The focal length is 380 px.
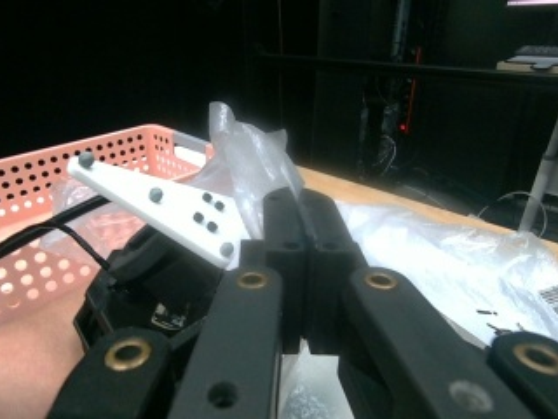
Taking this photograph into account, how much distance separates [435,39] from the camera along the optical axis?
1857 mm

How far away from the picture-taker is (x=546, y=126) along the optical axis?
1433 mm

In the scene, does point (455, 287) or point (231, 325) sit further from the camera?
point (455, 287)

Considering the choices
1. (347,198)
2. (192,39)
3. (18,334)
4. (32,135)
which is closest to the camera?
(18,334)

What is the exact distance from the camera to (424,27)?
73.06 inches

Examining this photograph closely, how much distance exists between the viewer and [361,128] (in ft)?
6.16

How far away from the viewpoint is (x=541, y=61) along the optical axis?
1.03m

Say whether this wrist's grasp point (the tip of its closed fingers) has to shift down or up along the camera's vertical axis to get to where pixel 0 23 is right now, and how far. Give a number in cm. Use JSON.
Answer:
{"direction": "up", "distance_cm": 47.0}

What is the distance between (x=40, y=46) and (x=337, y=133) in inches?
45.60

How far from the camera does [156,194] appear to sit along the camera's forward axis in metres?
0.15

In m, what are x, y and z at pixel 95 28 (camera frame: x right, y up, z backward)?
(-0.544, 0.534, -1.093)

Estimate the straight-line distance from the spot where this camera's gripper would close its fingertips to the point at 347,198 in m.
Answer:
0.43

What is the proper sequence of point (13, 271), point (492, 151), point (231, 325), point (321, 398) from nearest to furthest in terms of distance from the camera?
point (231, 325)
point (321, 398)
point (13, 271)
point (492, 151)

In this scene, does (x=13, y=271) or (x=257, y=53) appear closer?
(x=13, y=271)

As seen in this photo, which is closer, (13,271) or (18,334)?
(18,334)

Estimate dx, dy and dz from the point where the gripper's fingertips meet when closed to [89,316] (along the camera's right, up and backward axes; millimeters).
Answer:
(-88, -41, -52)

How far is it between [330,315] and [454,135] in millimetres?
1887

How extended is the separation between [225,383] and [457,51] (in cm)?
208.8

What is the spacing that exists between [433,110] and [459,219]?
151.3 centimetres

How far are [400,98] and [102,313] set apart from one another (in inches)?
78.57

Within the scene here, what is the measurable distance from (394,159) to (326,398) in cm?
187.2

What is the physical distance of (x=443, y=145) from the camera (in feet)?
5.95

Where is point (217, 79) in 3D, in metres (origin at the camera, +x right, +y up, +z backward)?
(-0.246, 0.514, -1.491)

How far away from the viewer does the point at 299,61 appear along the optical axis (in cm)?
132.1

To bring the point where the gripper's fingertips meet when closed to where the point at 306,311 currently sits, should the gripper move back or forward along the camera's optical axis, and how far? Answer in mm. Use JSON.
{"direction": "back", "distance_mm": 29}

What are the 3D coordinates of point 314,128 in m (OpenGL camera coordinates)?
(0.152, 0.348, -1.635)

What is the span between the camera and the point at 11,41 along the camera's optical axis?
0.94 metres
